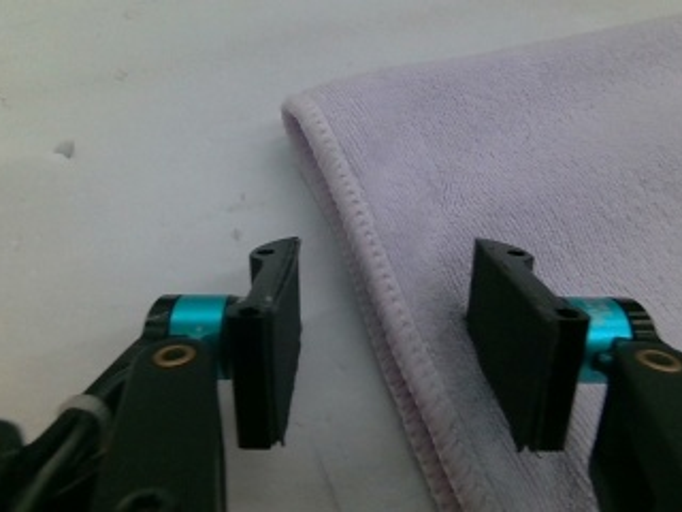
depth to the point at (538, 489):
0.081m.
depth to the point at (459, 291):
0.099m.
depth to the point at (382, 483):
0.093m.
depth to the point at (322, 427):
0.098m.
depth to the point at (459, 316):
0.096m.
depth to the point at (616, 389):
0.068m.
distance camera to the point at (489, 222):
0.111m.
